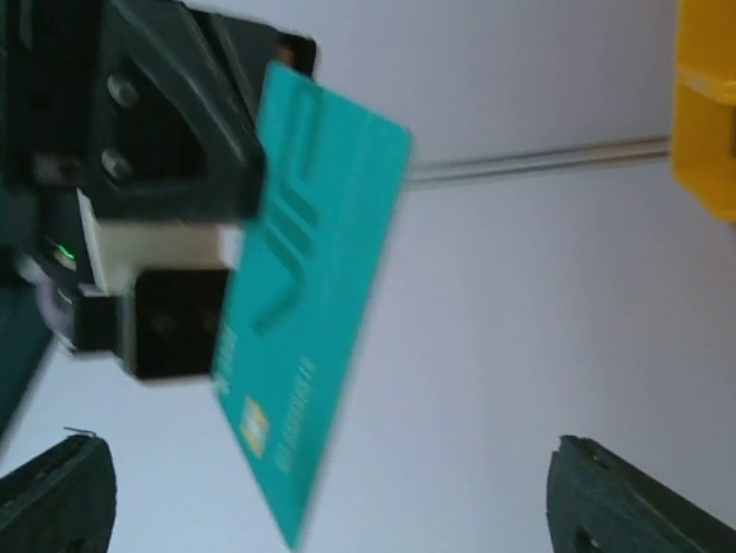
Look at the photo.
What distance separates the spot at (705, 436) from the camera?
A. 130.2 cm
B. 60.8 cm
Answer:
B
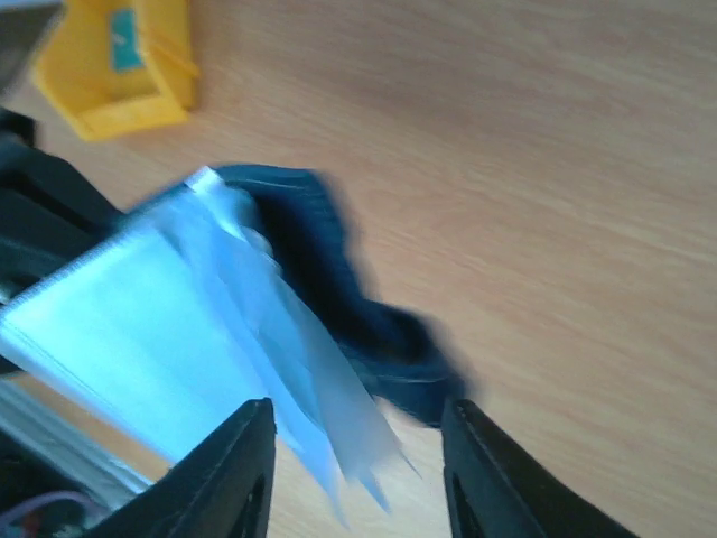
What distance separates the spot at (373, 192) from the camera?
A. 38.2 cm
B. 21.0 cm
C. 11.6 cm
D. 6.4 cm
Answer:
A
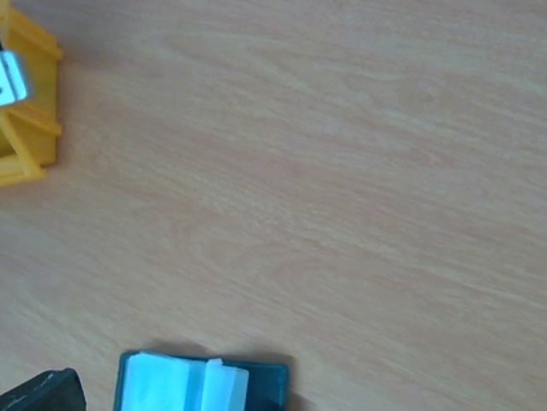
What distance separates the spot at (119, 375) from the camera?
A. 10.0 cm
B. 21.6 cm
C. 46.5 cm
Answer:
C
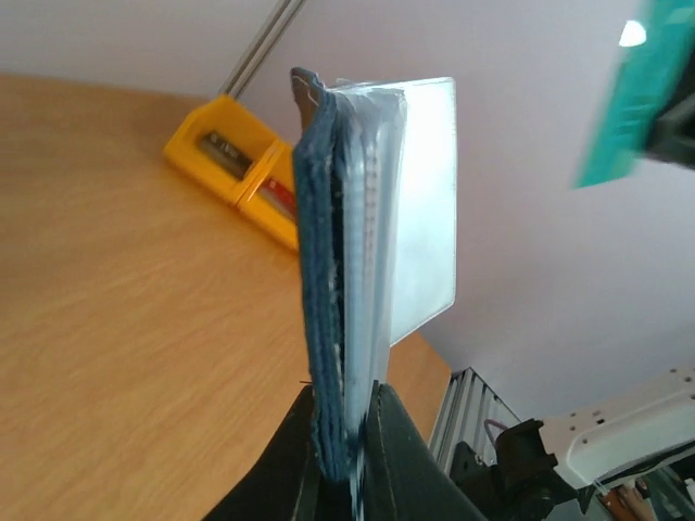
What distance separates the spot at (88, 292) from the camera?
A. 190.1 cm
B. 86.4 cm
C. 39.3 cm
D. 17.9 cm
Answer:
C
